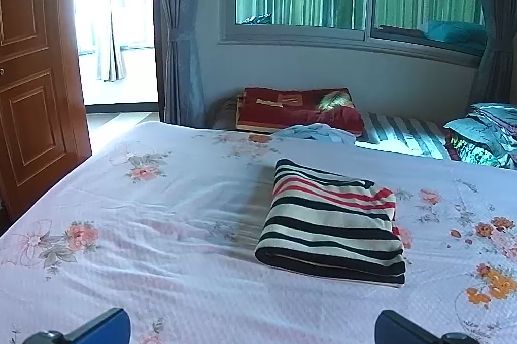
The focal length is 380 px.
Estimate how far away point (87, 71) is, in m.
3.61
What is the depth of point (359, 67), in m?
2.02
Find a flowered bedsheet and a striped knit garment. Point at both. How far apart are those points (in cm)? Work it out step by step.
Flowered bedsheet: pixel (151, 230), depth ≈ 60.3 cm
Striped knit garment: pixel (329, 225), depth ≈ 56.3 cm
Difference in the image plane ≈ 28.1 cm
Depth difference = 60.3 − 56.3 = 4.0 cm
Distance = √(difference in the image plane² + depth difference²) = √(28.1² + 4.0²) = 28.4 cm
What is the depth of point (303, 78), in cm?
209.5
